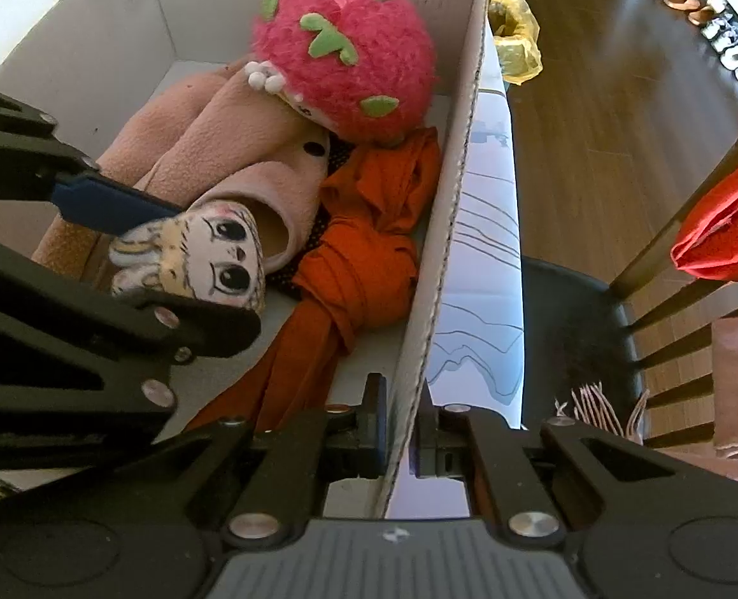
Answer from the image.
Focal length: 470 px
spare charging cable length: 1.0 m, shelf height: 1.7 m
Query: If I'm looking through this camera, how far away is the point at 221,146, in cm? Return JSON.
Result: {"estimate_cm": 21.2}
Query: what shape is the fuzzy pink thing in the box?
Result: roundish, like a ball
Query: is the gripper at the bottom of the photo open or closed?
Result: it looks mostly closed, with its jaws on either side of the box's edge.
Query: Say the depth of the pink strawberry plush at 346,51. (Unit: cm) Return JSON.
Result: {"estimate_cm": 20.1}
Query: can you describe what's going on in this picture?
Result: black gripper parts are reaching around a cardboard box that holds soft items, including a fuzzy pink thing with green bits, some pinkish-tan fleece and a knotted cloth. next to the box is a pale surface with wavy lines on it, and a dark chair stands on a wood floor.
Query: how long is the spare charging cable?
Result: 1.0 m
